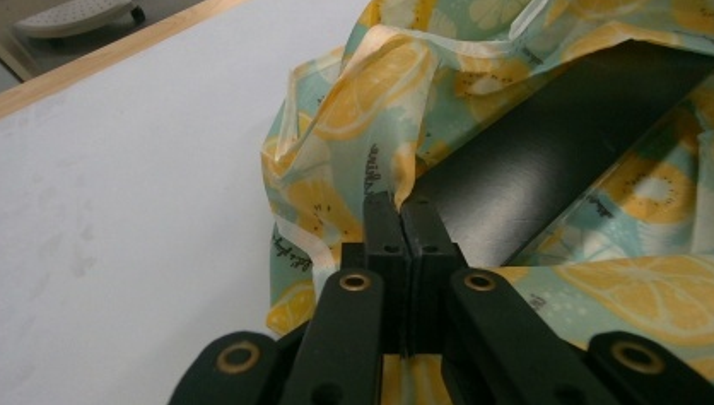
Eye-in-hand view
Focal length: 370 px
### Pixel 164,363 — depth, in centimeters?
About 17.0 centimeters

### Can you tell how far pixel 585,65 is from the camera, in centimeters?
About 18.7 centimeters

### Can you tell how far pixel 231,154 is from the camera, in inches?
About 9.6 inches

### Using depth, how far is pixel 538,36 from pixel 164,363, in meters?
About 0.241 meters

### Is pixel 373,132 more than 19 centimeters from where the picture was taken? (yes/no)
No

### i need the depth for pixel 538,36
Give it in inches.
About 7.4 inches

